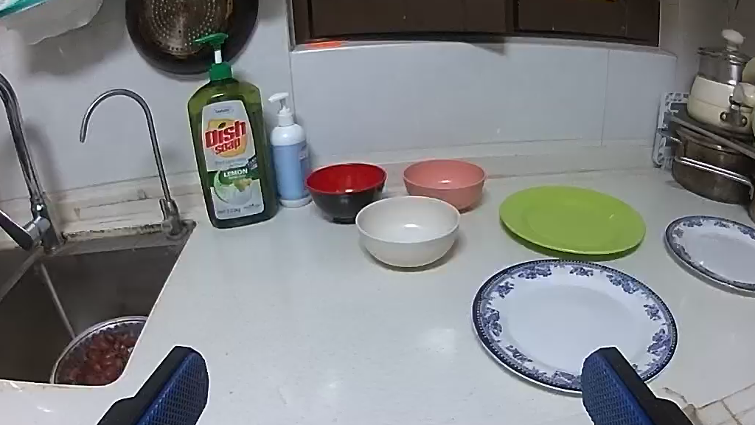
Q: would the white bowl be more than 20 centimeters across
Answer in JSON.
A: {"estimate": false}
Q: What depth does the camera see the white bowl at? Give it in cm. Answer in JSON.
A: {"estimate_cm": 57.3}
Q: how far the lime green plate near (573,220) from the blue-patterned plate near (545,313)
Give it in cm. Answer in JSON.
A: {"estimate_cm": 22.2}
